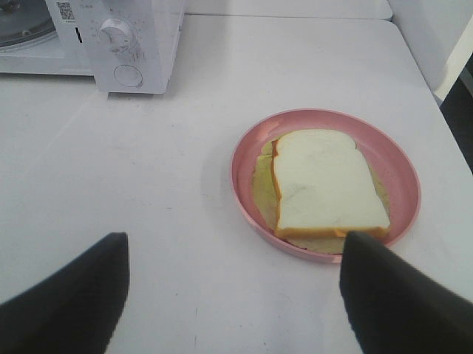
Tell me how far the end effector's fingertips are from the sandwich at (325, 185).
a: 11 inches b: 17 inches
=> a
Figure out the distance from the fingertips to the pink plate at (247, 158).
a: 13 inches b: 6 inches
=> a
